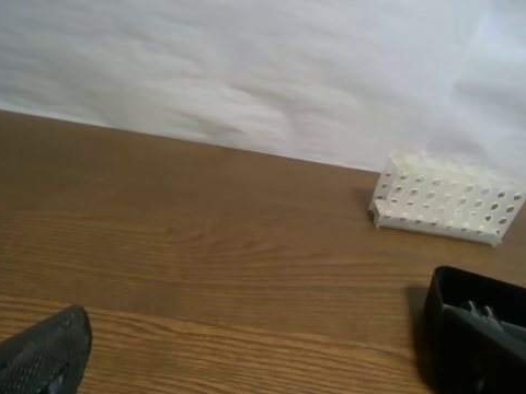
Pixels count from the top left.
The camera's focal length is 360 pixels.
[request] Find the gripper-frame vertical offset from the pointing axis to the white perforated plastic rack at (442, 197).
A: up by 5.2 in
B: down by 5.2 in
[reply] B
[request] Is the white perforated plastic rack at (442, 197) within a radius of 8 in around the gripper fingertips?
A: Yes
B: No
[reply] B
